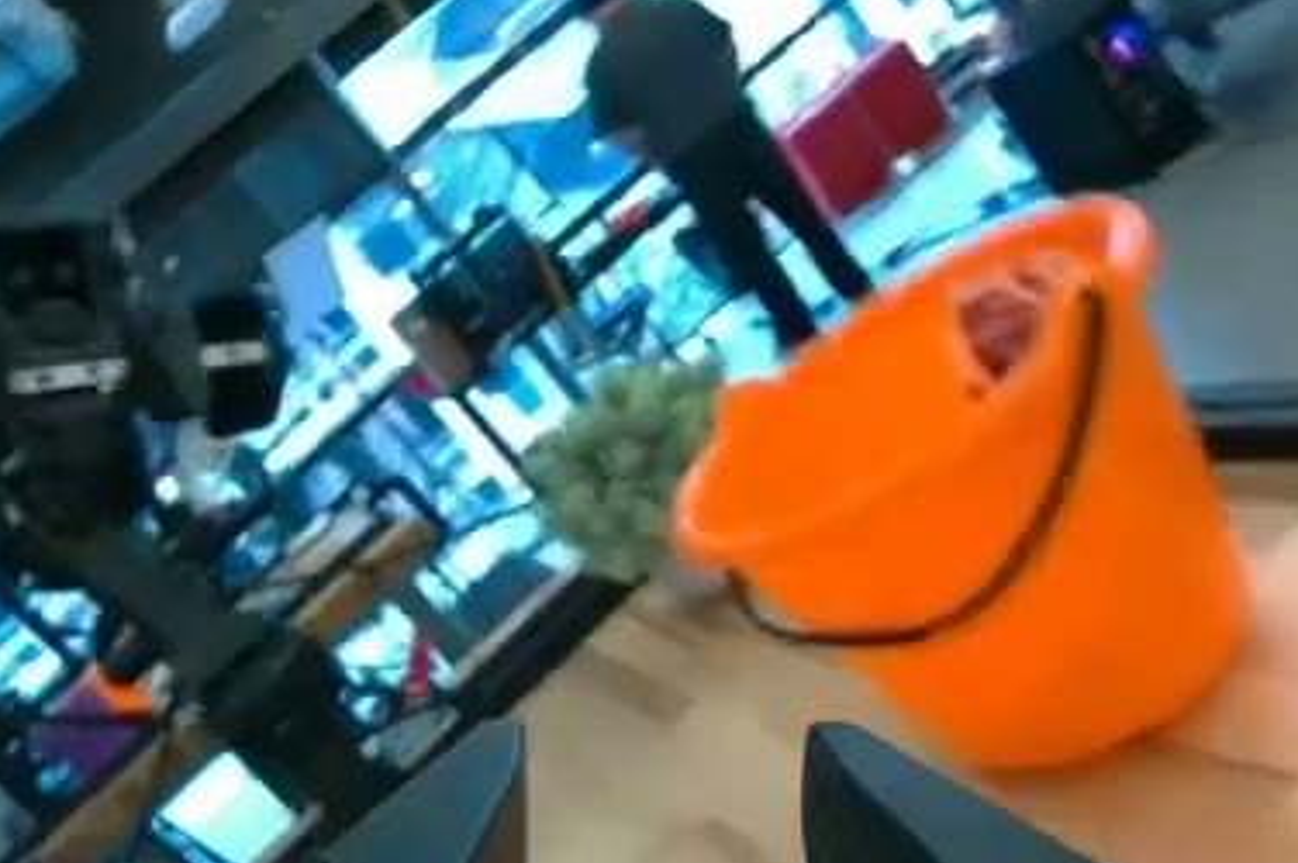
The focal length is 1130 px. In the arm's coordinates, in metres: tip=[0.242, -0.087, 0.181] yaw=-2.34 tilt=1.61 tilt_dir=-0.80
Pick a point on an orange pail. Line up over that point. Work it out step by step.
Orange pail: pixel (975, 519)
Where the gripper would land: below the picture
Error right in the picture: about 0.060 m
Error up in the picture: about 0.187 m
Picture right, in the arm's axes = (cos(yaw), sin(yaw)) = (cos(-2.34), sin(-2.34)) = (-0.696, -0.718)
Picture up, in the arm's axes = (-sin(yaw), cos(yaw)) = (0.718, -0.696)
Move = error right * picture right + error up * picture up = 0.060 * (-0.696, -0.718) + 0.187 * (0.718, -0.696) = (0.093, -0.173) m
New position = tip + move = (0.242, -0.087) + (0.093, -0.173) = (0.335, -0.260) m
Length of the move = sqrt(0.093^2 + (-0.173)^2) = 0.196 m
Lined up before the move (within 0.02 m)? 0.196 >= 0.02, so no
